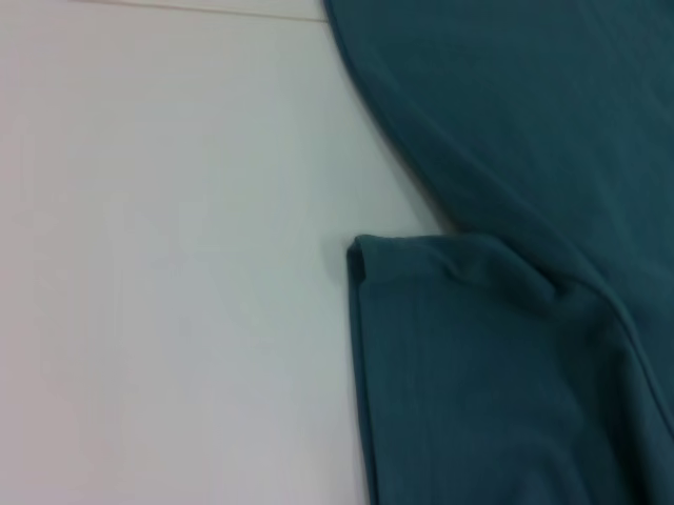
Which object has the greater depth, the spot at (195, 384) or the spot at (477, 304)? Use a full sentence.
Between the spot at (195, 384) and the spot at (477, 304), the more distant from the lens is the spot at (477, 304).
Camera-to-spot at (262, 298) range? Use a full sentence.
The camera is separated from the spot at (262, 298) by 224 millimeters.
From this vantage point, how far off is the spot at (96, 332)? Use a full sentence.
Along the camera's viewing axis, the spot at (96, 332) is 202 millimeters out.
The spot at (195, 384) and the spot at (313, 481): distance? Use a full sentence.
The segment joining the spot at (195, 384) and the spot at (313, 481) has a length of 47 millimeters.
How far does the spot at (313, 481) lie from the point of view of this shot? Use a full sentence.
The spot at (313, 481) sits 198 millimeters from the camera.
